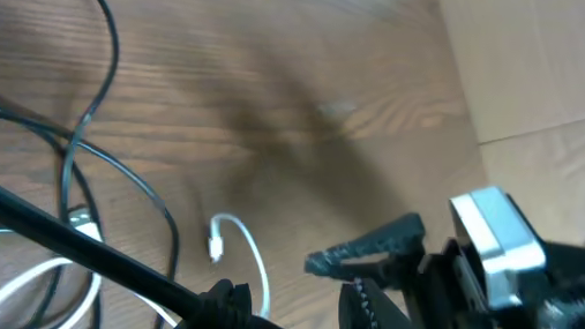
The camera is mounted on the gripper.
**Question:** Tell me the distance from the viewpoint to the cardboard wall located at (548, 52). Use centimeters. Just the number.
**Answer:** 74.2

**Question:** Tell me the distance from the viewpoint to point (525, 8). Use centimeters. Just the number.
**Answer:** 75.8

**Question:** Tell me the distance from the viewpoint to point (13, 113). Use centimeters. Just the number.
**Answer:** 24.3

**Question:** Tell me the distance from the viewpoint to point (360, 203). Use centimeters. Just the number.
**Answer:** 48.7

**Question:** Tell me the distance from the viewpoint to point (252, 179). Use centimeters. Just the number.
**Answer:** 37.0

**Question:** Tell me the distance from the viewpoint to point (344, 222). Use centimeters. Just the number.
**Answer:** 45.6

